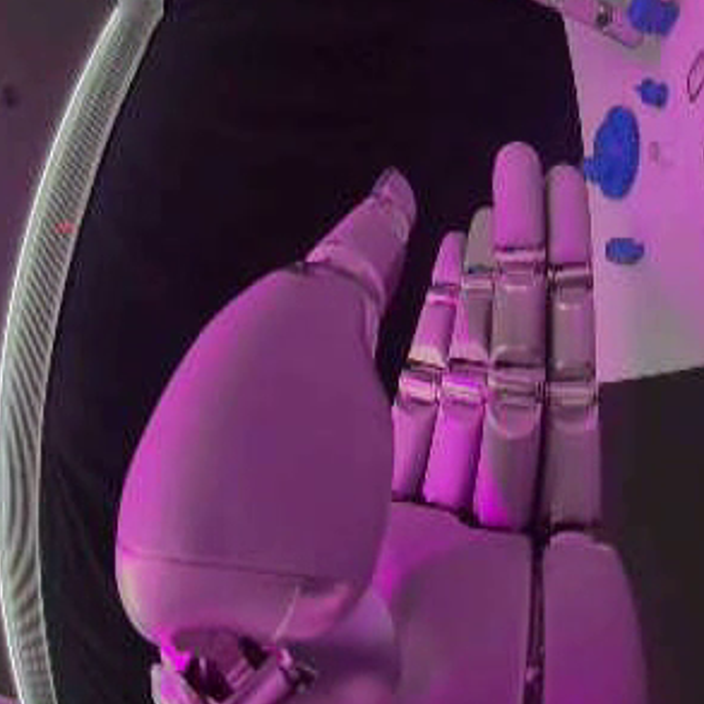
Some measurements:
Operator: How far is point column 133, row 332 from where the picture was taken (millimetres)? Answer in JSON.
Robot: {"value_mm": 797}
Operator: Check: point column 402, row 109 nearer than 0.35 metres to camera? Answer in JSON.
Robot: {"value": false}
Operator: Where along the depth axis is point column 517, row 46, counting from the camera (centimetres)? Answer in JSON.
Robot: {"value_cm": 56.2}
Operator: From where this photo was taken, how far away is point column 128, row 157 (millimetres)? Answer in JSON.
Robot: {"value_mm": 902}
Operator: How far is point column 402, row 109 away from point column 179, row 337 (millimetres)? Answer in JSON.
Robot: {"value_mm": 672}
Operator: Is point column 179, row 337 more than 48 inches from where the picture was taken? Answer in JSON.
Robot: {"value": false}
